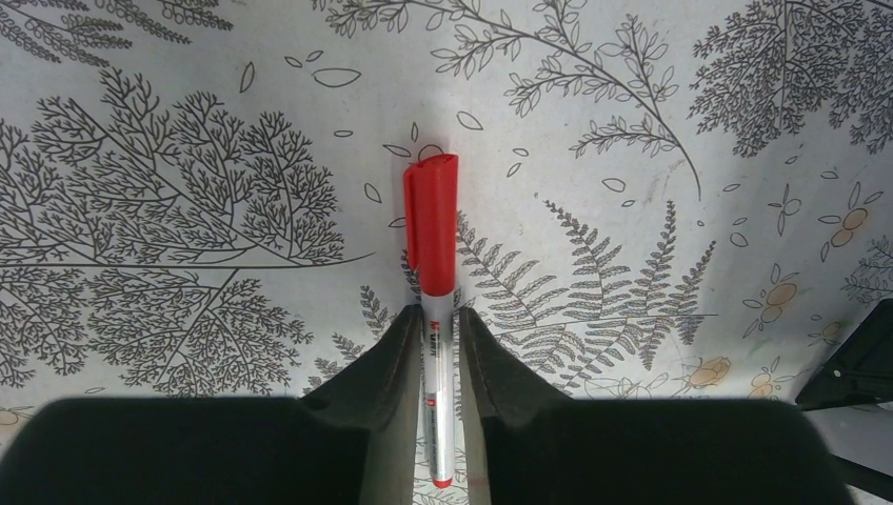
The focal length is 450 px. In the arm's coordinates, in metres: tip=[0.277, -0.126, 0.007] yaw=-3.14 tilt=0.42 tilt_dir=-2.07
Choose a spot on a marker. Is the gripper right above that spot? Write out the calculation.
Marker: at (432, 174)
Spot straight below the gripper: (442, 314)
Offset right in the picture: about -0.004 m
Offset up in the picture: about 0.051 m
Picture right, in the arm's axes = (cos(yaw), sin(yaw)) = (cos(-3.14), sin(-3.14)) = (-1.000, -0.002)
Picture up, in the arm's axes = (-sin(yaw), cos(yaw)) = (0.002, -1.000)
Move = offset right * picture right + offset up * picture up = -0.004 * (-1.000, -0.002) + 0.051 * (0.002, -1.000) = (0.004, -0.051) m
Target = tip + move = (0.277, -0.126) + (0.004, -0.051) = (0.281, -0.177) m
Distance to move = sqrt(0.004^2 + (-0.051)^2) = 0.051 m
Lined up (within 0.02 m)? 0.051 >= 0.02, so no
